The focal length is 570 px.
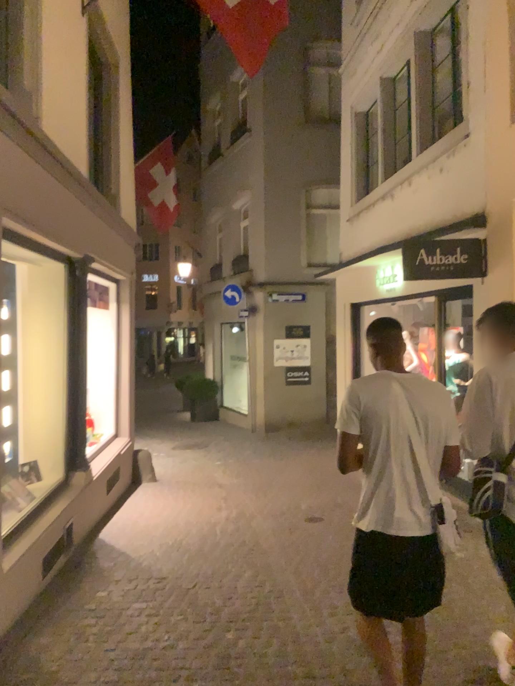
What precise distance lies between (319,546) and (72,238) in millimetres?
3310

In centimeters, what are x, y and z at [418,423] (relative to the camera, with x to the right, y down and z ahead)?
(65, 35, 231)

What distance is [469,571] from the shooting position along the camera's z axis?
13.6 feet

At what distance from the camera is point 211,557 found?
461cm

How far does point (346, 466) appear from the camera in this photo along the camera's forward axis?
2352mm

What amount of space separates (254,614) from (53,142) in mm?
3644

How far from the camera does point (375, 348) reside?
2506mm

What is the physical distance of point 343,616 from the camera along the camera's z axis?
12.0ft

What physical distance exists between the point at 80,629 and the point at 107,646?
27cm

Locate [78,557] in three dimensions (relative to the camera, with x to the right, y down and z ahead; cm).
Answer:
(-140, 174, 450)

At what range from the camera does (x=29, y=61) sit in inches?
153

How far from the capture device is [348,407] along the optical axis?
2359mm

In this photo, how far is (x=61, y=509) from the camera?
4.61 meters

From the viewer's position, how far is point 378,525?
233 centimetres

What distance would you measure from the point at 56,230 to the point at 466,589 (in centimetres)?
384

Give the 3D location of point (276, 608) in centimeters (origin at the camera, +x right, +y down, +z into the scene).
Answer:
(13, 176, 371)
